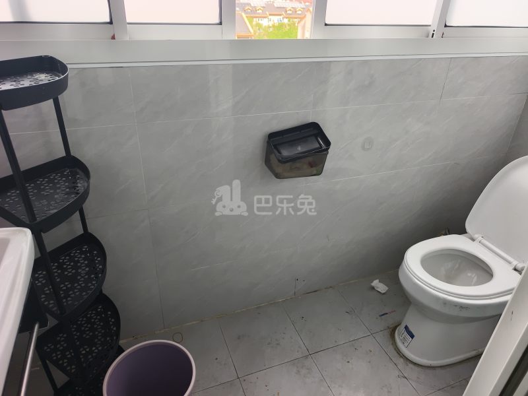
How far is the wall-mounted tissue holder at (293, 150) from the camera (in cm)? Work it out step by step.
Edge pixels: (265, 149), (329, 149)
Physical size: about 22.9 cm
Size in the image = 329 - 265 = 64 px
Focal length: about 350 px
Depth = focal length * physical size / size in the image = 350 * 22.9 / 64 = 125.2 cm
